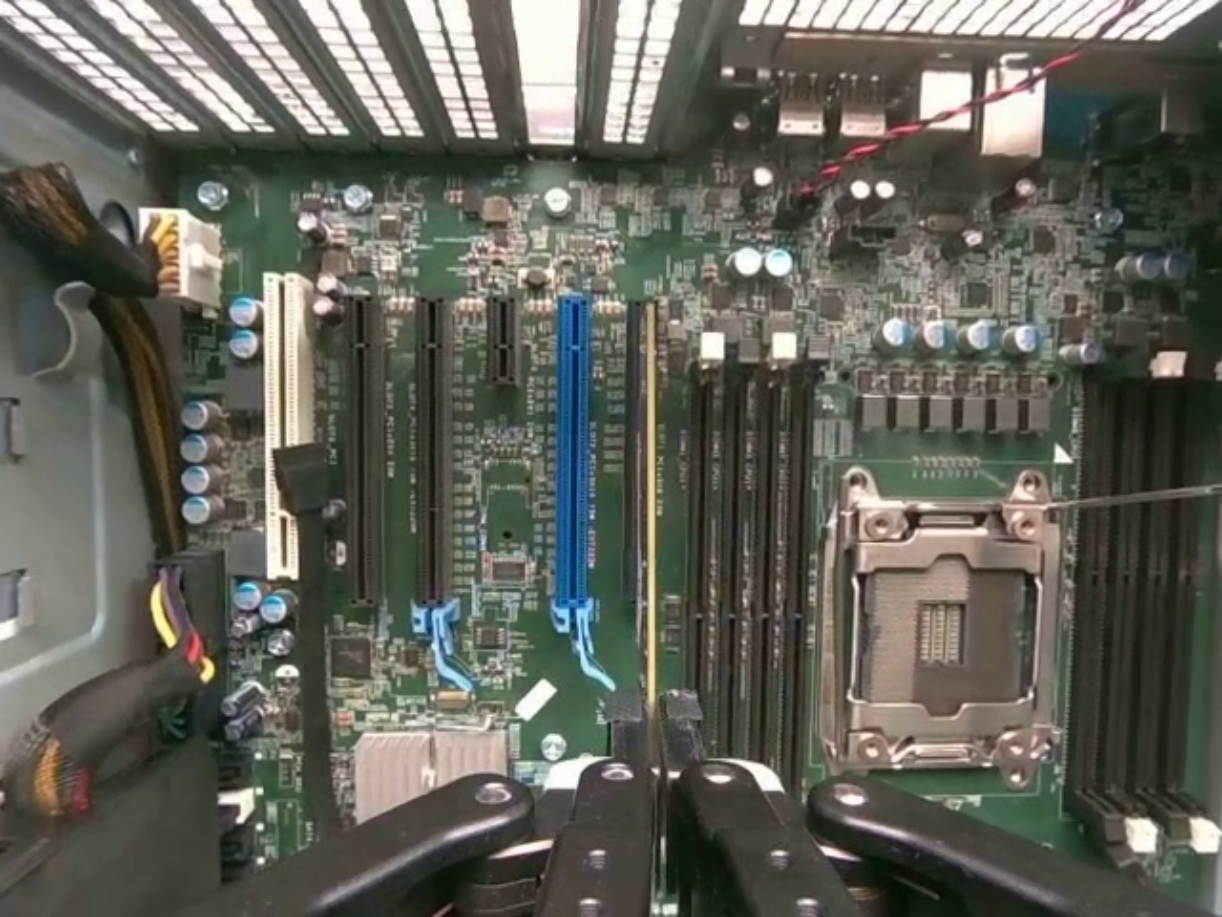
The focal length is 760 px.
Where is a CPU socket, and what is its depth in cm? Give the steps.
Position in the image: (940, 591)
Opposite edges: (934, 766), (944, 500)
Apparent size = sqrt((944 - 934)**2 + (766 - 500)**2) = 266 px
Real size ~ 8.3 cm
Distance = focal length * real size / apparent size = 760 * 8.3 / 266 = 23.7 cm
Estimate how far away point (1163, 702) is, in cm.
23.8
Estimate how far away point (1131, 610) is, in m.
0.237
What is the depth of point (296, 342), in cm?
20.8
